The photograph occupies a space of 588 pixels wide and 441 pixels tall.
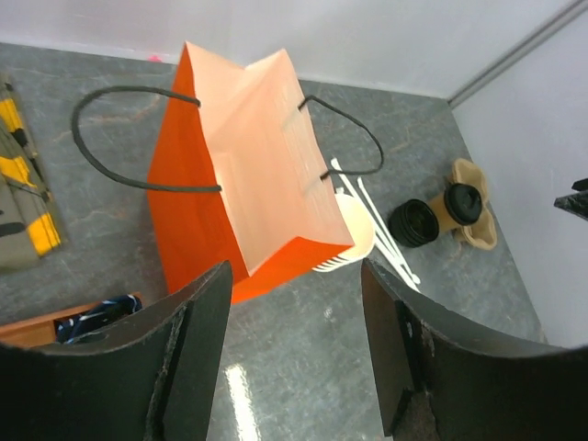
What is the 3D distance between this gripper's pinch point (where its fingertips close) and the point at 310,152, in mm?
213

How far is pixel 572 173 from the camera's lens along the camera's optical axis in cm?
78.5

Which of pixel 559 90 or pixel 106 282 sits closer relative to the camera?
pixel 106 282

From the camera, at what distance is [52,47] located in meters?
0.53

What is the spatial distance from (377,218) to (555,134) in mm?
481

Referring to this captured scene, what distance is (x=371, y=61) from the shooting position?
2.513 ft

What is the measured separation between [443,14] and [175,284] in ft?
2.25

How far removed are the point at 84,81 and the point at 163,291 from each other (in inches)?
13.18

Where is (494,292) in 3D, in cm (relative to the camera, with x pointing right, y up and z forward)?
(43.4, -15.7, 79.4)

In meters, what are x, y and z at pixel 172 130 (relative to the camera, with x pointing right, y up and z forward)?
(-0.123, 0.089, 0.347)

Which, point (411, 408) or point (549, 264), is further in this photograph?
point (549, 264)

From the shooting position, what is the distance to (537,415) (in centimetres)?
4.4

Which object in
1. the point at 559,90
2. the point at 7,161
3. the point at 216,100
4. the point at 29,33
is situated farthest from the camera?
the point at 559,90

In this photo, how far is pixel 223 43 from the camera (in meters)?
0.62

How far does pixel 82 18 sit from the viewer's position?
508 mm

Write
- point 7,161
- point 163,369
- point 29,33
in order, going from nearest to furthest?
point 163,369 → point 7,161 → point 29,33

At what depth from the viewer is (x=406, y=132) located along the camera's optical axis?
2.777ft

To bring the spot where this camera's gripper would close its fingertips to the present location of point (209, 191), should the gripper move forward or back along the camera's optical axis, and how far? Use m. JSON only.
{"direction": "forward", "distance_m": 0.119}

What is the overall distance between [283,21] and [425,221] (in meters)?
0.45

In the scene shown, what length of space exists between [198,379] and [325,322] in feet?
1.61

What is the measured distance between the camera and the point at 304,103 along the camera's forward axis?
0.34m

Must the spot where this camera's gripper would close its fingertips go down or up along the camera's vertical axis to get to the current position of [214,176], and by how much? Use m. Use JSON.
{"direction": "up", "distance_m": 0.053}

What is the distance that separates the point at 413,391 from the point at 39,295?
18.48 inches

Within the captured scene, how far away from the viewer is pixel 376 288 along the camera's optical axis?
121mm

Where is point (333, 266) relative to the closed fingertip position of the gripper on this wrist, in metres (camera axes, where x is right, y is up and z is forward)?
(0.048, -0.042, 0.336)

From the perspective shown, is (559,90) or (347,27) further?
(559,90)

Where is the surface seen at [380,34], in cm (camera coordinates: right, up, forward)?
(15.9, 36.6, 69.7)
